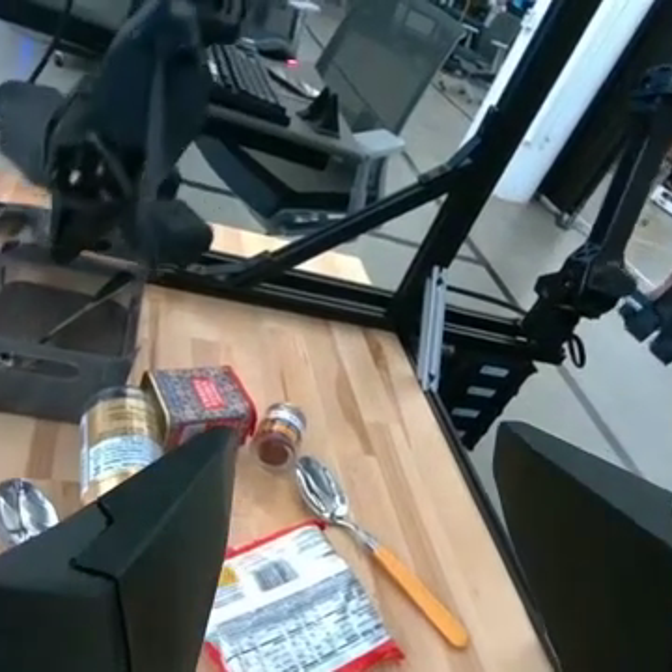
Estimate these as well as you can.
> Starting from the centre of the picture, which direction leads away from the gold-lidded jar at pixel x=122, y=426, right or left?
right
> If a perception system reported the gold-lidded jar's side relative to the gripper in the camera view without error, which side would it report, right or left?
left
